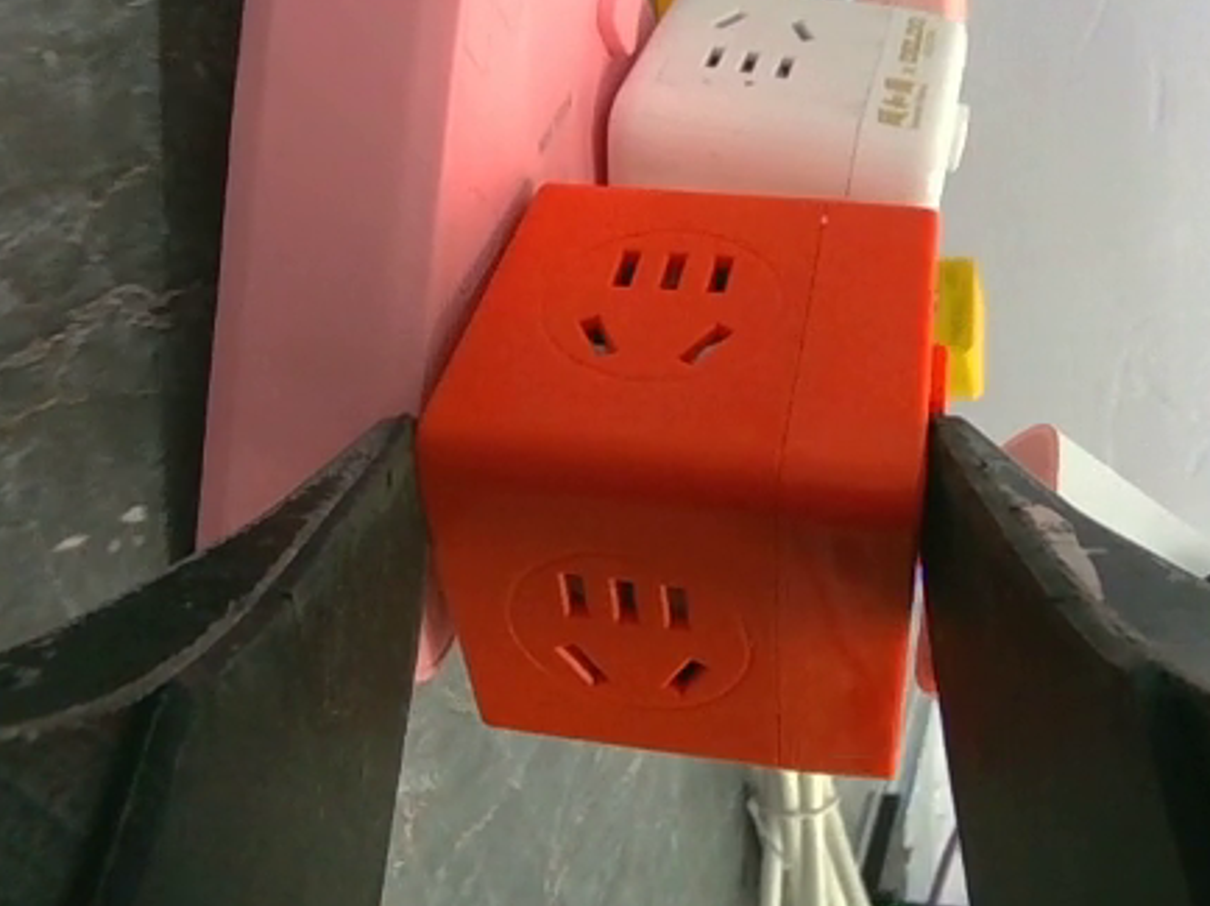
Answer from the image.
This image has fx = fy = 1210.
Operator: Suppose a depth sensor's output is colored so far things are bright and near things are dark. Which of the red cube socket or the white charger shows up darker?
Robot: the red cube socket
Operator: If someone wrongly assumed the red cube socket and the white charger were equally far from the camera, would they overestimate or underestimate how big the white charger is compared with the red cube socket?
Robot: underestimate
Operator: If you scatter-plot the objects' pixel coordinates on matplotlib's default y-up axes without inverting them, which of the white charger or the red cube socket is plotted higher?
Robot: the red cube socket
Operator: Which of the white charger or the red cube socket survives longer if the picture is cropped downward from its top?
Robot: the red cube socket
